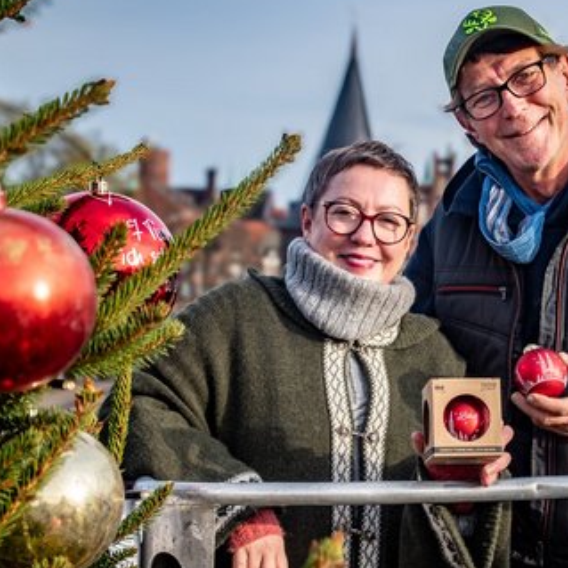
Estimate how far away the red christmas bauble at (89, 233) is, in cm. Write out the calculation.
Opposite edges: (65, 196), (177, 278)
True span ≈ 25.4 cm
Span in the image = √((177 − 65)² + (278 − 196)²) = 139 px
Focal length ≈ 1250 px
Distance = focal length × true span ÷ span in the image = 1250 × 25.4 ÷ 139 = 228.4 cm
